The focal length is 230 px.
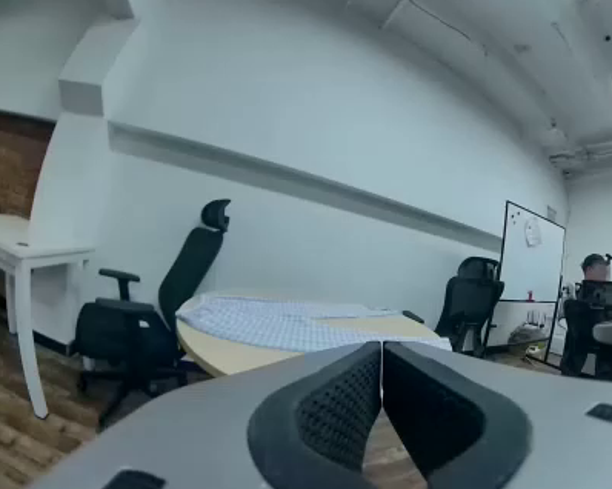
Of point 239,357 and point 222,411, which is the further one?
point 239,357

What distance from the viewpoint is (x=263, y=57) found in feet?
4.600

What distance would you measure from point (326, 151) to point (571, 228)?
4.143 meters

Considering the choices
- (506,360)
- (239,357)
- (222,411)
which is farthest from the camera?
(506,360)

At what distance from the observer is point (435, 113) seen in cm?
170.0

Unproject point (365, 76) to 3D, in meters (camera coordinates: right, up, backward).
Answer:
(0.393, 1.345, -1.554)

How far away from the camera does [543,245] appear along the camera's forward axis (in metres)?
1.506

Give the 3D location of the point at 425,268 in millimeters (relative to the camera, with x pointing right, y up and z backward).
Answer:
(1041, -229, -1882)

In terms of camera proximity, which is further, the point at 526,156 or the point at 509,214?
the point at 526,156

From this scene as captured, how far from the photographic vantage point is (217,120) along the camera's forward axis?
1.383 meters

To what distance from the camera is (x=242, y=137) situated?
141.8cm

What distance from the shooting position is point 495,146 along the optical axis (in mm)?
1883

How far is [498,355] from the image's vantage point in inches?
78.82

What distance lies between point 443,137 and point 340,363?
227.0 centimetres

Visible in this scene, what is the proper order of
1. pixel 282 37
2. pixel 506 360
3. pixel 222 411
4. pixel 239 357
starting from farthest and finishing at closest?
1. pixel 506 360
2. pixel 282 37
3. pixel 239 357
4. pixel 222 411

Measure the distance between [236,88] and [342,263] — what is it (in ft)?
4.633

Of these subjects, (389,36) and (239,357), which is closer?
(239,357)

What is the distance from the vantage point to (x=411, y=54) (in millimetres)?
1631

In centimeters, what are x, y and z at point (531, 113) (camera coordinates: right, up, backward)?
(259.6, 162.3, -167.6)

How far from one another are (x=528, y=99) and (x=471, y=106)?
701 millimetres

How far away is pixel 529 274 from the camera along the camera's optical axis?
1495 mm

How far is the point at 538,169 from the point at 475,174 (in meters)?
1.607

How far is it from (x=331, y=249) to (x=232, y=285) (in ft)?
2.327
